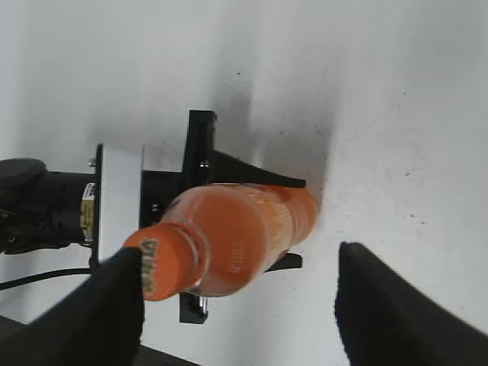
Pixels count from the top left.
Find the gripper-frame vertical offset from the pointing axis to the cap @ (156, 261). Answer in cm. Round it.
Down by 2 centimetres.
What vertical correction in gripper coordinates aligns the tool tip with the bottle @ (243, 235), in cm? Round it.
Down by 3 centimetres.
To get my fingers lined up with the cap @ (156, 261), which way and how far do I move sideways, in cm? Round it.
Left by 3 centimetres.
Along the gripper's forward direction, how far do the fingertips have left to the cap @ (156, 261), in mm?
40 millimetres.
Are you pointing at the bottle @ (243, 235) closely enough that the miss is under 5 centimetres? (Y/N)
Y.
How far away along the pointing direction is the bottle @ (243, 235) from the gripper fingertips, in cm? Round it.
8 centimetres.
